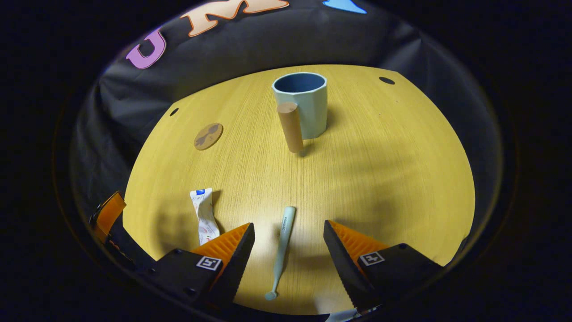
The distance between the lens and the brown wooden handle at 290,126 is 152 millimetres.
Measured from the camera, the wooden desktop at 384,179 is 167 millimetres away.
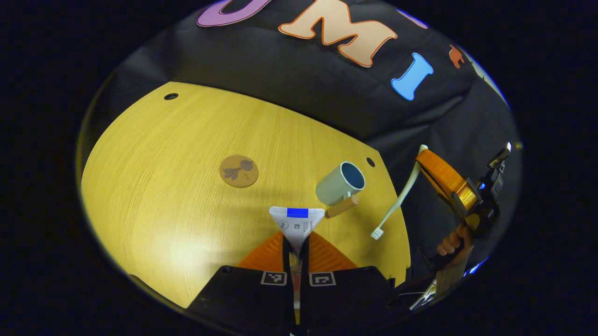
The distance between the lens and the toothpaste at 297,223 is 124 millimetres.
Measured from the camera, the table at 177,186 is 198 millimetres away.
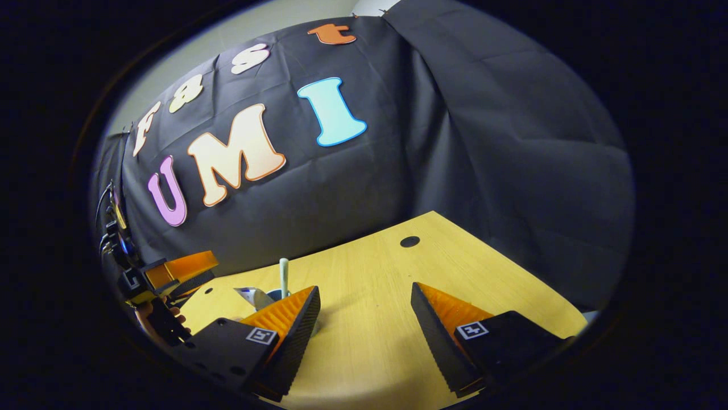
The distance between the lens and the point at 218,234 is 571 millimetres.
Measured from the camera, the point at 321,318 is 265 millimetres away.
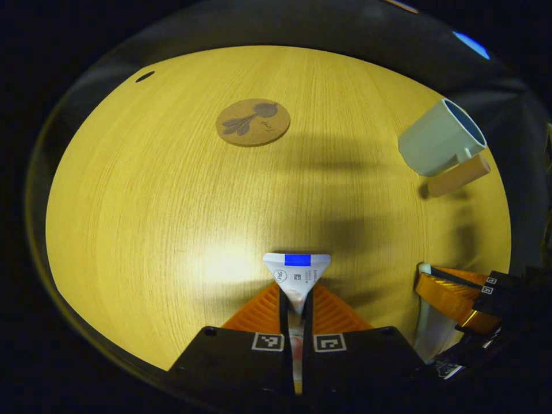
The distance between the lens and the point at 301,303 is 108 millimetres.
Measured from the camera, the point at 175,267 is 140 millimetres away.
